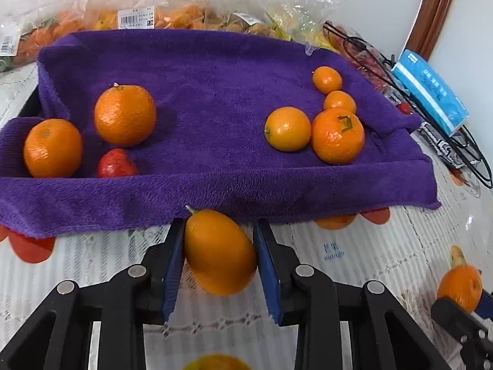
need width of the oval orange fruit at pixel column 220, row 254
3.0 cm

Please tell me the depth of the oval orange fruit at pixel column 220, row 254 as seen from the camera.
9.8 cm

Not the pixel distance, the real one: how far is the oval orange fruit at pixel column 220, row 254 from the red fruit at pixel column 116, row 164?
7.3 cm

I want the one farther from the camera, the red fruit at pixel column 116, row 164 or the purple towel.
The purple towel

